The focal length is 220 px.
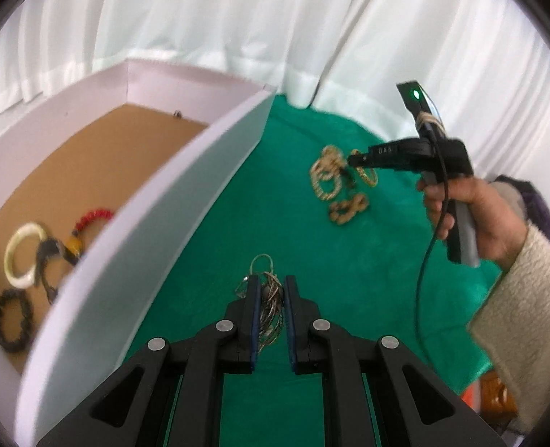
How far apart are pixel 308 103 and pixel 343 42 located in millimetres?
191

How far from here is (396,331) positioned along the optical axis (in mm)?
217

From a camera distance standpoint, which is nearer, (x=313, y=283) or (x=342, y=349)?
(x=342, y=349)

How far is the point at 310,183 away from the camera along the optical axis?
32.9cm

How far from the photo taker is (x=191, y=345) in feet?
0.228

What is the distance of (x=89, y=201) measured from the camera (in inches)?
7.83

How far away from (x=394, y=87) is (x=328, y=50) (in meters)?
0.207

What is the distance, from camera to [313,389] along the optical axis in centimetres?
15.9

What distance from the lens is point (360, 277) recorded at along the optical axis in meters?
0.252

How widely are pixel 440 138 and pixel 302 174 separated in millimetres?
212

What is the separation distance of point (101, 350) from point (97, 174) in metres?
0.234

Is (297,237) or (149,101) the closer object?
(297,237)

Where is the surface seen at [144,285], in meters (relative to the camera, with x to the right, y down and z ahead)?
(-0.098, 0.046, 0.144)

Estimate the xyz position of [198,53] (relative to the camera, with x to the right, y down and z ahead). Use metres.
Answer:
(-0.186, -0.425, 0.412)

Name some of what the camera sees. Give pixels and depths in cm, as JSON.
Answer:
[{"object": "box", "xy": [156, 217], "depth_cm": 12.9}]

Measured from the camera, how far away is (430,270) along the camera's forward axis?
297 millimetres

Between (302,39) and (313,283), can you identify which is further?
(302,39)

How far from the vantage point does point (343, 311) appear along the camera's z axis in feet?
0.713
